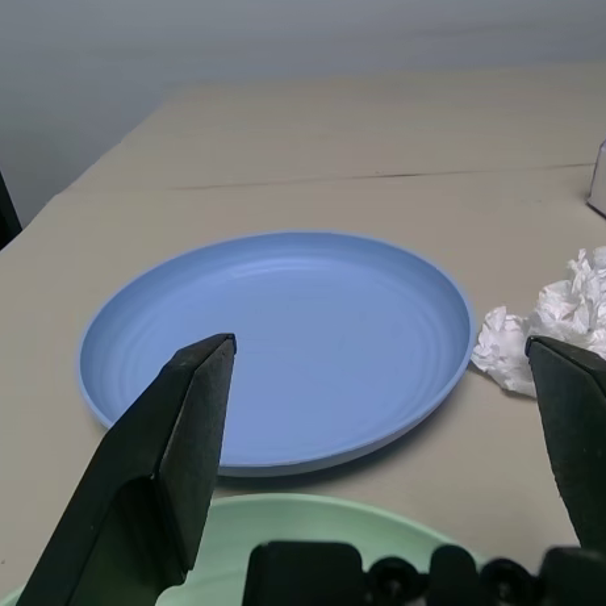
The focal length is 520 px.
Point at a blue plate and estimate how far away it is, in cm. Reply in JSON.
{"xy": [280, 350], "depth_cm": 26.7}
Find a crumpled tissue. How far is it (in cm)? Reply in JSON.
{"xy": [573, 324], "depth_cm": 22.8}
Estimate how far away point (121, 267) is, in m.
0.372
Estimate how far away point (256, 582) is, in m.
0.057
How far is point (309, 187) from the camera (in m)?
0.494
